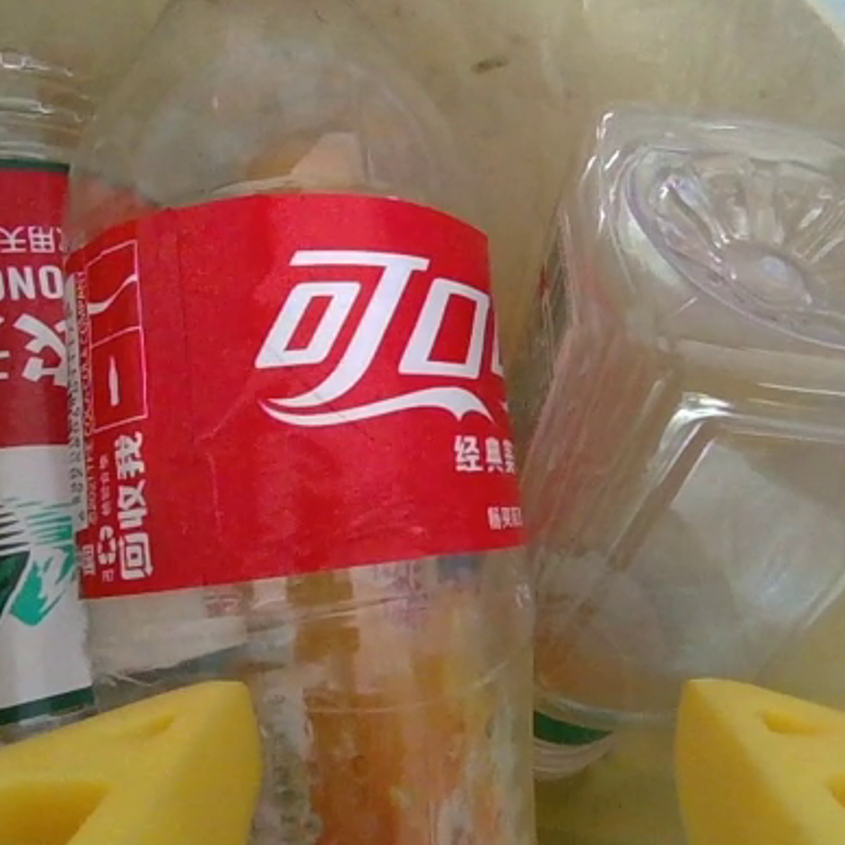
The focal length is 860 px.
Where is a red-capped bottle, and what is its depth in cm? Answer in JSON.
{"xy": [292, 443], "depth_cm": 9.7}
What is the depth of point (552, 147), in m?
0.180
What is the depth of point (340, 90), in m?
0.115
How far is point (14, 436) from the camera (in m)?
0.131
